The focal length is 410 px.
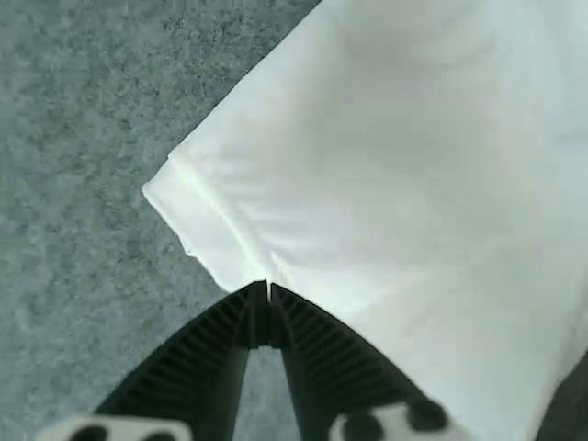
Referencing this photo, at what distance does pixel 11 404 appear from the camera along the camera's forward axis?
0.796 feet

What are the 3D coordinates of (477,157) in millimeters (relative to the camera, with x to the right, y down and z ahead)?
(84, -29, 188)

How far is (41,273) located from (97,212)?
0.163 feet

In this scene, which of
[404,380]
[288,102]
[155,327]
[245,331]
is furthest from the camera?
[155,327]

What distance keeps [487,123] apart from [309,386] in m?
0.151

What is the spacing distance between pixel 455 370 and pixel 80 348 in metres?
0.196

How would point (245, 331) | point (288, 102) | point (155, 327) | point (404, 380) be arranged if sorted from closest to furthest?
1. point (404, 380)
2. point (245, 331)
3. point (288, 102)
4. point (155, 327)

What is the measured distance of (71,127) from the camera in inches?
8.76

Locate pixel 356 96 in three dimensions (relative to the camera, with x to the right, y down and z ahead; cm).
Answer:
(3.0, -5.9, 19.5)

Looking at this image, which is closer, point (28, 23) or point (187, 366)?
point (187, 366)

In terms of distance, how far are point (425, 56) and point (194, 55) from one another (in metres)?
0.112

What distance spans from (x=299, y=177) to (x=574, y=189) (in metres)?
0.121

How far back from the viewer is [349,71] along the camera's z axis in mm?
195

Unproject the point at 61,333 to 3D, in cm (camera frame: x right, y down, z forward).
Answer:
(-12.9, 6.2, 23.2)

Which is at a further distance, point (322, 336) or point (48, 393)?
point (48, 393)

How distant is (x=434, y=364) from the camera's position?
19.0cm

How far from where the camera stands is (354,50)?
0.194 m

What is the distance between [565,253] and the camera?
0.185 m

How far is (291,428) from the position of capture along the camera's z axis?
0.702ft

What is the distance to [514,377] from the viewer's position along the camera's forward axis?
0.192 meters

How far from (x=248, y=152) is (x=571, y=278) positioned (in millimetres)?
159

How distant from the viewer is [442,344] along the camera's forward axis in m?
0.191

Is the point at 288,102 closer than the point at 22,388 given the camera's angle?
Yes
